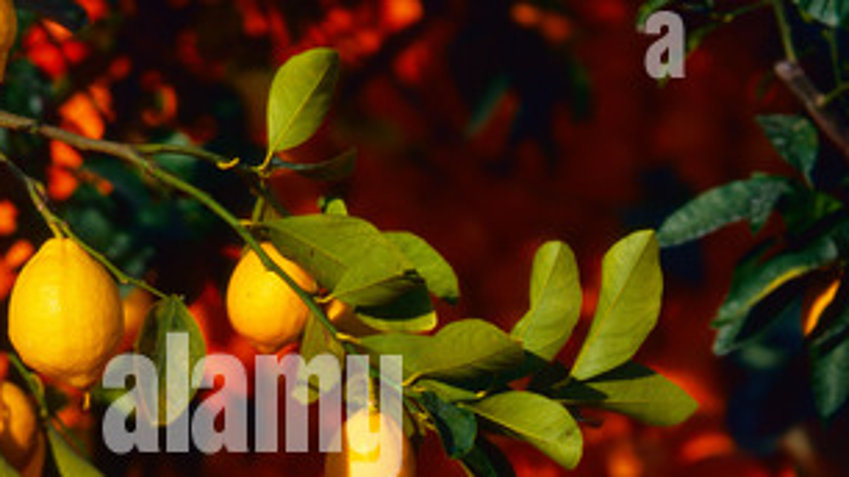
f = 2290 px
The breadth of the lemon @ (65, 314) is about 5 cm.
